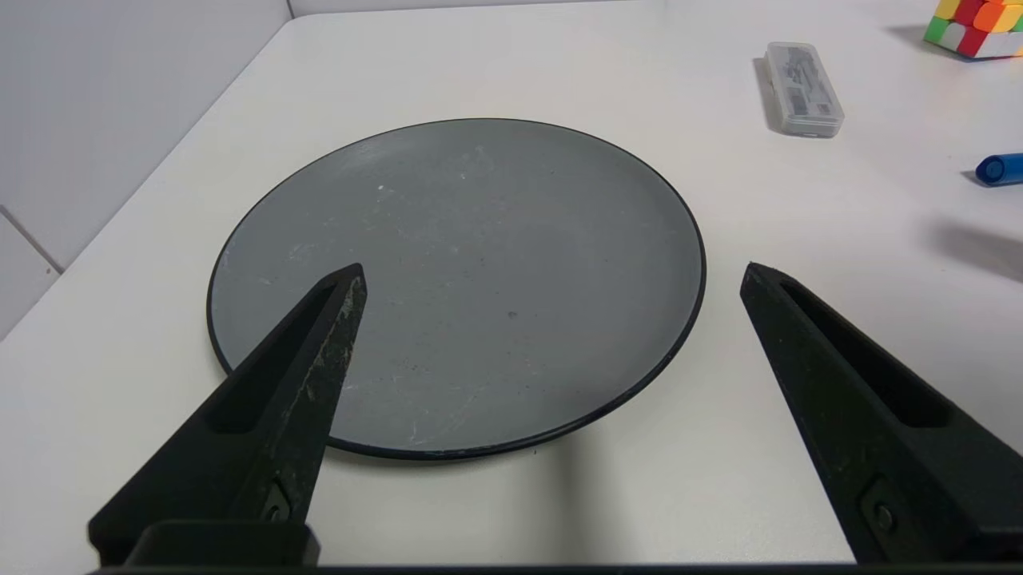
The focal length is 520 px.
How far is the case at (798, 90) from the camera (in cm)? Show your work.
Real size: about 4.1 cm
Edges: (774, 96), (829, 83)
Size in the image = sqrt((829 - 774)^2 + (96 - 83)^2) = 57 px
Depth = focal length * real size / size in the image = 520 * 4.1 / 57 = 37.4 cm
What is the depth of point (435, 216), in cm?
28.0
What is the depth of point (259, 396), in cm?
8.2
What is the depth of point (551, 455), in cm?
19.0
